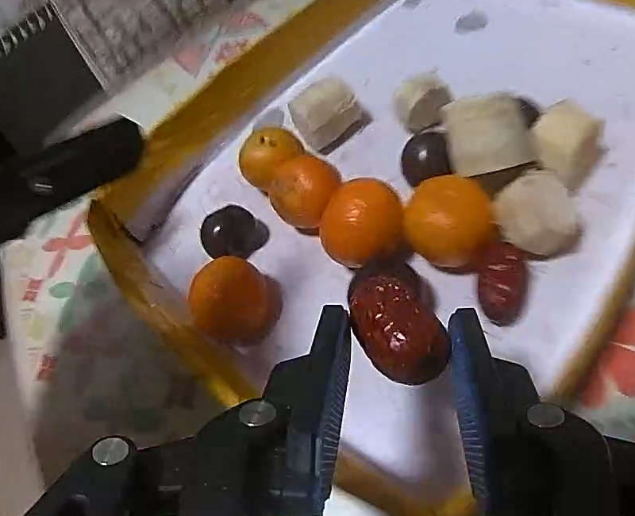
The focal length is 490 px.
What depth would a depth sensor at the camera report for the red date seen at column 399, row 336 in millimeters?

roughly 124 mm

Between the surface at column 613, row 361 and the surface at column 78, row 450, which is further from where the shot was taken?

the surface at column 78, row 450

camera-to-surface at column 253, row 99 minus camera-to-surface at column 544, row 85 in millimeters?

roughly 55 mm

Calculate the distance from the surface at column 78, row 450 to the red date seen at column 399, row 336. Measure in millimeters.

roughly 181 mm

